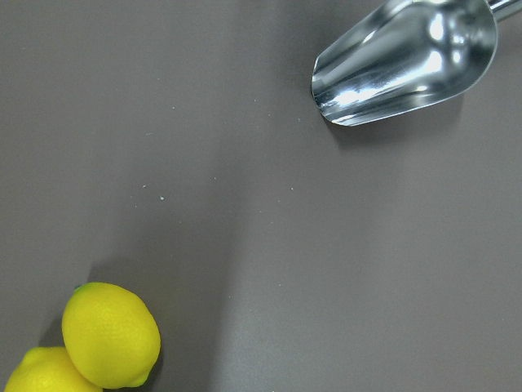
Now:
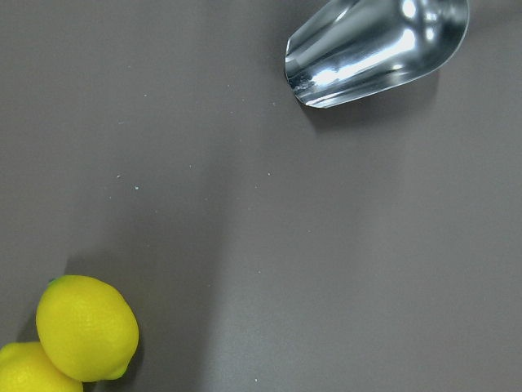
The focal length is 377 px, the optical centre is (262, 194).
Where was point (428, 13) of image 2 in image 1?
[455, 36]
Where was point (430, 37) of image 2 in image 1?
[456, 60]
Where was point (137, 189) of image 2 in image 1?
[162, 199]
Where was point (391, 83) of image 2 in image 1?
[417, 104]
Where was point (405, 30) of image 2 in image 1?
[432, 52]
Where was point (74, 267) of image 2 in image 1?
[98, 274]
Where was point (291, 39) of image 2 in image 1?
[319, 58]
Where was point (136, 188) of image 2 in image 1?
[161, 198]
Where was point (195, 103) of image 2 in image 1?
[221, 117]
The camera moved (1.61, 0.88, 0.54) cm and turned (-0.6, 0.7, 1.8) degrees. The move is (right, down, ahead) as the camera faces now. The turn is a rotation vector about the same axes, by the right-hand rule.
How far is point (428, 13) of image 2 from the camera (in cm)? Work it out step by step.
Same point in image 1: (455, 36)
Lens distortion: small
With the camera's turn undone = (455, 36) rotated by (0.6, -0.7, -1.8) degrees = (445, 26)
Shift in x = 445 - 428 = 17 px
Pixels from centre = 445 - 262 = 183 px
Depth = (focal length · move right - pixels from centre · move ahead) / shift = (377 · 1.61 - 183 · 0.54) / 17 = (606.97 - 98.82) / 17 = 508.15 / 17 = 29.9 cm
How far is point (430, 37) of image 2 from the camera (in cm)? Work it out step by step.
Same point in image 1: (456, 60)
Lens distortion: small
With the camera's turn undone = (456, 60) rotated by (0.6, -0.7, -1.8) degrees = (447, 50)
Shift in x = 447 - 430 = 17 px
Pixels from centre = 447 - 262 = 185 px
Depth = (focal length · move right - pixels from centre · move ahead) / shift = (377 · 1.61 - 185 · 0.54) / 17 = (606.97 - 99.9) / 17 = 507.07 / 17 = 29.8 cm
